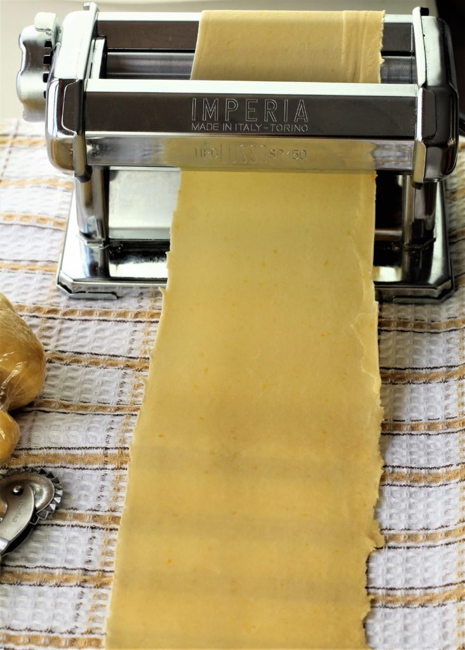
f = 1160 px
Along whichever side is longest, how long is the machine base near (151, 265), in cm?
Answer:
21.2
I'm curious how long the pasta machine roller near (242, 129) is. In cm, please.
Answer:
21.8
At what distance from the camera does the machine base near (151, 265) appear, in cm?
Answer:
63.4
